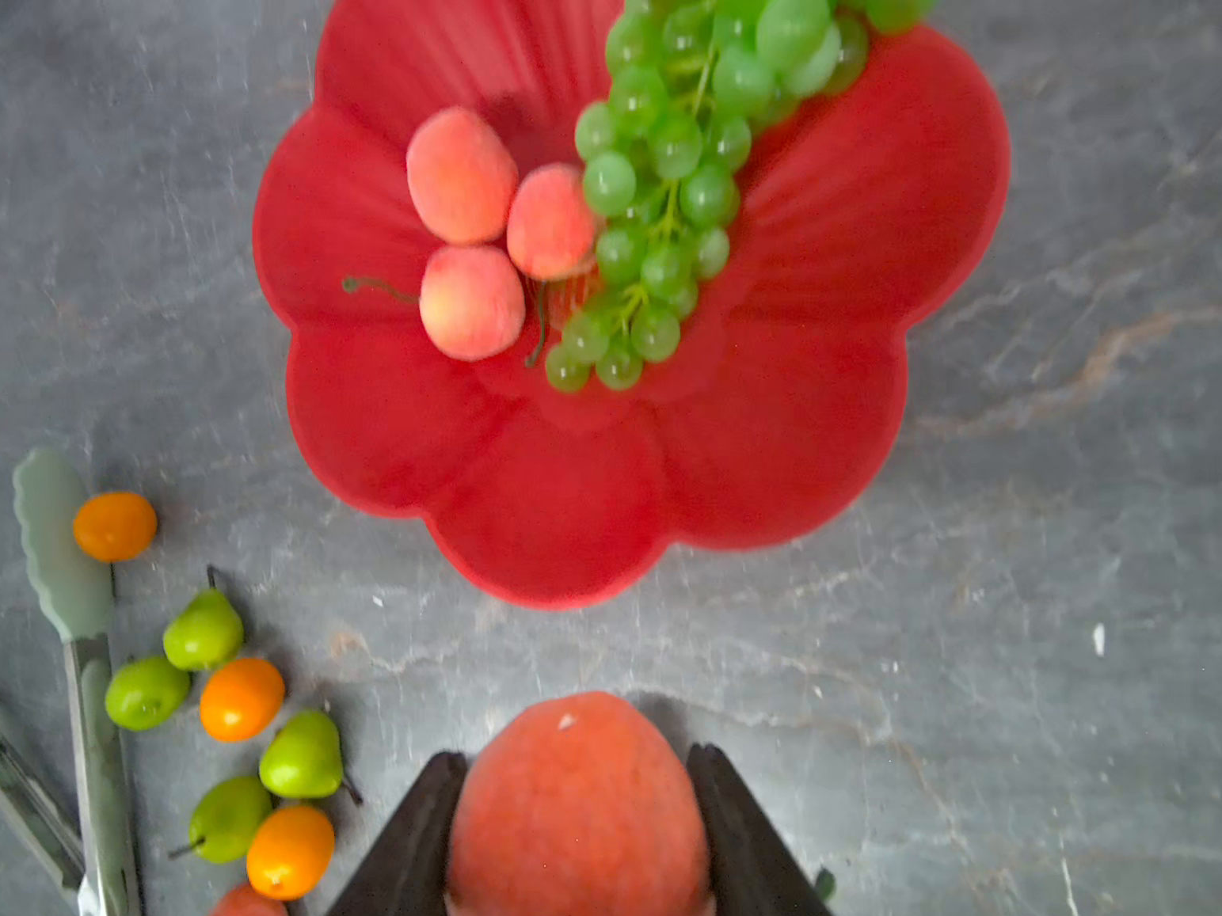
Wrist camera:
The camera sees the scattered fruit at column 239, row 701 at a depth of 23.3 centimetres.
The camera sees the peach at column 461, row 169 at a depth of 19.2 centimetres.
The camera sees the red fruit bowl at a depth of 20.7 centimetres.
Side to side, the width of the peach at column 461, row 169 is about 4.0 centimetres.
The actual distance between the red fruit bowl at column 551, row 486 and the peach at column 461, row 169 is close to 11.2 centimetres.
